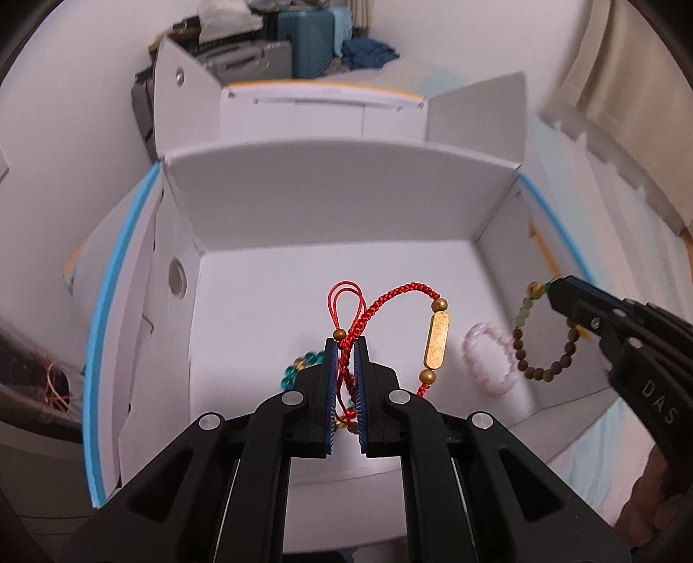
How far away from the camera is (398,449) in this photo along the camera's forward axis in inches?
2.53

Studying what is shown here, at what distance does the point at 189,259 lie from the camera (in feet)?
0.739

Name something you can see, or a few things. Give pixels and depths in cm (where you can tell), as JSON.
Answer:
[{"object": "white box", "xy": [312, 195], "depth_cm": 22.4}, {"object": "gold bar", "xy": [436, 340], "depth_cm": 12.3}, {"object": "pale pink bead bracelet", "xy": [490, 360]}]

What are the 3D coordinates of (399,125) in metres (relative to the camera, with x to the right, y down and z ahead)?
(0.094, -0.273, 0.391)

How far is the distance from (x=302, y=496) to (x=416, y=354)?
0.159 meters

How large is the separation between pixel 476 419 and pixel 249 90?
46.4 cm

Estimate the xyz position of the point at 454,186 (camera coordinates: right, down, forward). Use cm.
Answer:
(10.9, -9.7, 23.6)

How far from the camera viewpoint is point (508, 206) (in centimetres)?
24.5

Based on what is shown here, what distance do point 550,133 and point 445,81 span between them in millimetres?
474

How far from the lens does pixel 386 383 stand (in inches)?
3.49

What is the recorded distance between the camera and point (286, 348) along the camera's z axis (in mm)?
220

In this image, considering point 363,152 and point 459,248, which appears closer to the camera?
point 363,152

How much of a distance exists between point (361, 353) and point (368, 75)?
39.33 inches

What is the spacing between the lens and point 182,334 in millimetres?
197

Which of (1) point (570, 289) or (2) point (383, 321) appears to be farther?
(2) point (383, 321)

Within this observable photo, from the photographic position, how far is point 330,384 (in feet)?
0.287

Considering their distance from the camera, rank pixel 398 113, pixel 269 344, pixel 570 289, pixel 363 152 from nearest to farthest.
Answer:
pixel 570 289 → pixel 363 152 → pixel 269 344 → pixel 398 113

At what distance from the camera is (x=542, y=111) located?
28.92 inches
